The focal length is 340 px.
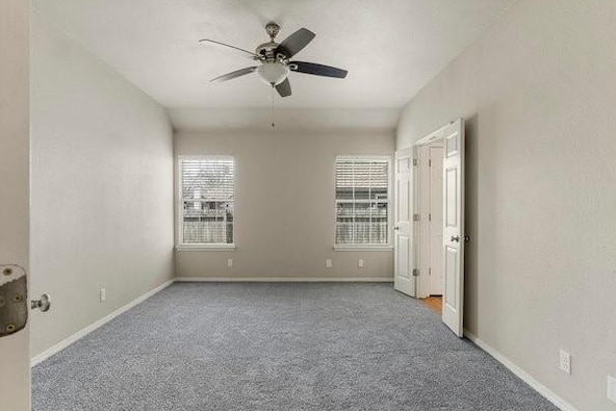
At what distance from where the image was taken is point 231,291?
16.1 feet

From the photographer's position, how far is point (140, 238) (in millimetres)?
4367

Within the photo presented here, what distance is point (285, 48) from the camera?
8.89 ft

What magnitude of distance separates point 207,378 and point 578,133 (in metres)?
2.78

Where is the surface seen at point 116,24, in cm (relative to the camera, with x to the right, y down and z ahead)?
(-161, -152, 284)

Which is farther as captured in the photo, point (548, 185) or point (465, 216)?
point (465, 216)

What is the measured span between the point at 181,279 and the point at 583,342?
16.9 ft

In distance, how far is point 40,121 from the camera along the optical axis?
2.63 m

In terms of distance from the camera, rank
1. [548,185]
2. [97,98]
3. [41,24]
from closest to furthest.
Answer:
[548,185], [41,24], [97,98]

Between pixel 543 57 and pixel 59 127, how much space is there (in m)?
3.69

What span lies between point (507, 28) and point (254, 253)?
4.37 meters

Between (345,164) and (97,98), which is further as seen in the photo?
(345,164)

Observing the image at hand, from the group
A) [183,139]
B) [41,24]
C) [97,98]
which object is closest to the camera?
[41,24]

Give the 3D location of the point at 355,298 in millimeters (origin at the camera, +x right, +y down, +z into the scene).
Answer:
(632, 1245, 4571)

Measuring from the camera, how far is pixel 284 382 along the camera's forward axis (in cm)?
230

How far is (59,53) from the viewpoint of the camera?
2.87 meters

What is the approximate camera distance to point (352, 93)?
15.1 feet

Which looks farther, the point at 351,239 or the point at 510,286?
the point at 351,239

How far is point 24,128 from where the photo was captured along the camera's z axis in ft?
1.88

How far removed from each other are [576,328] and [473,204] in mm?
1360

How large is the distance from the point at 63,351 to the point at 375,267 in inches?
169

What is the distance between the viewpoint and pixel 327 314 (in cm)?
383

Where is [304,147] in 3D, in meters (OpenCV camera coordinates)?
(-0.06, -0.96, 5.66)
